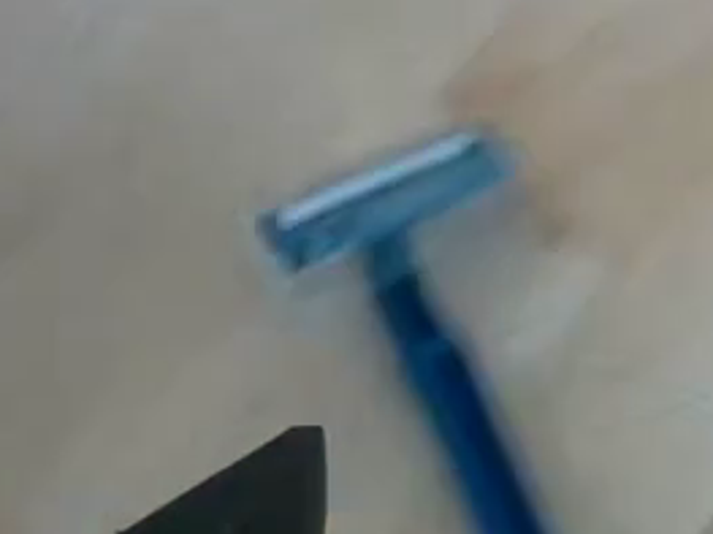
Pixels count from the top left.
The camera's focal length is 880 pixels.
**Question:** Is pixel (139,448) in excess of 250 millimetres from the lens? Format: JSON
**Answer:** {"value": false}

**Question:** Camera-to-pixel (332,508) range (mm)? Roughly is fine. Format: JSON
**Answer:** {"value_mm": 140}

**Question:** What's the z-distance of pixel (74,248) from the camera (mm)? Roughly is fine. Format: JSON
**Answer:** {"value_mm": 135}

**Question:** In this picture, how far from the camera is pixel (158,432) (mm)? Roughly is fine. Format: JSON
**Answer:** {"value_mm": 136}

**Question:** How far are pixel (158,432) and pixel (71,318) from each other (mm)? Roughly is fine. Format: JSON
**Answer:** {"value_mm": 21}

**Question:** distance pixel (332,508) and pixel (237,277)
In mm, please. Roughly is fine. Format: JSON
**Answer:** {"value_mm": 39}

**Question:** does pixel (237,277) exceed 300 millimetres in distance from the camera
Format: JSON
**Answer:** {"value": false}

